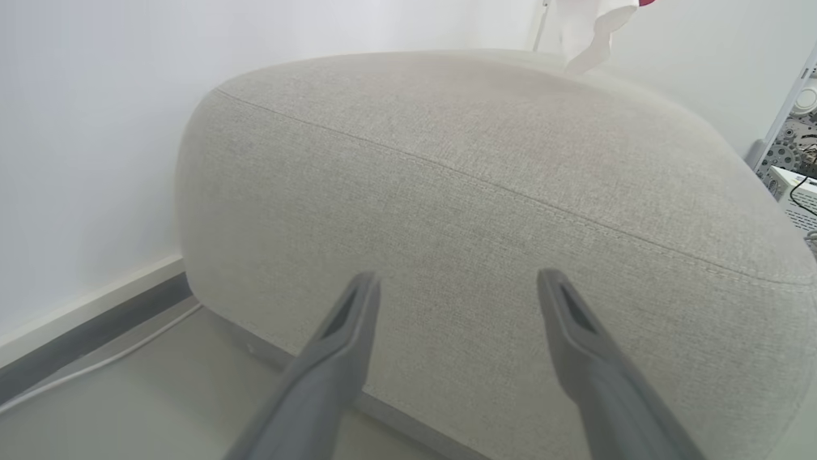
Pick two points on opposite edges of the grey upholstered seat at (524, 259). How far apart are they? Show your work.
Physical size ≈ 50.5 cm
Edges: (211, 93), (799, 406)
Size in pixels = √((799 - 211)² + (406 - 93)²) = 666 px
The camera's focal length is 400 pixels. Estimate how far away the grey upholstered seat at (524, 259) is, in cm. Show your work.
Depth = focal length × physical size / size in pixels = 400 × 50.5 / 666 = 30.3 cm
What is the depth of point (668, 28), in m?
1.066
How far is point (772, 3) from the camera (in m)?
0.961
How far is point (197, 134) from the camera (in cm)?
33.6
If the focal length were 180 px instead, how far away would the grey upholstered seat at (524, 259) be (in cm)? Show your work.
Depth = focal length × physical size / size in pixels = 180 × 50.5 / 666 = 13.6 cm
